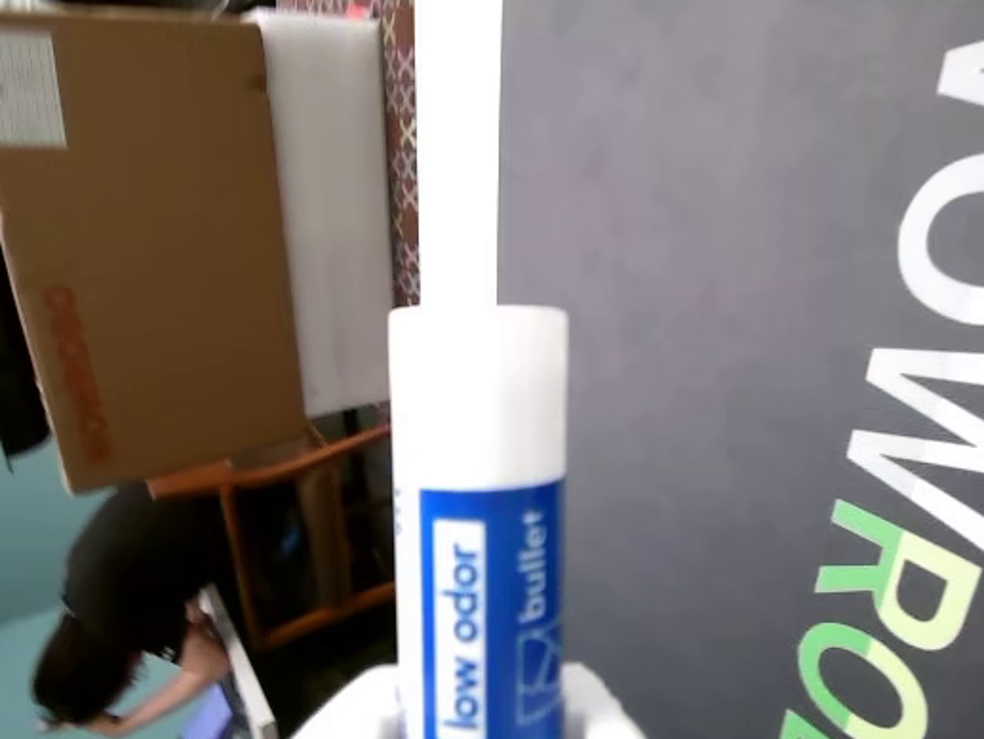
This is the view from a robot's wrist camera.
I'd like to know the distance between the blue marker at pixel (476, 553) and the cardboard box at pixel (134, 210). about 0.555 metres
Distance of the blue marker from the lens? about 0.081 metres
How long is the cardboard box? about 0.377 metres
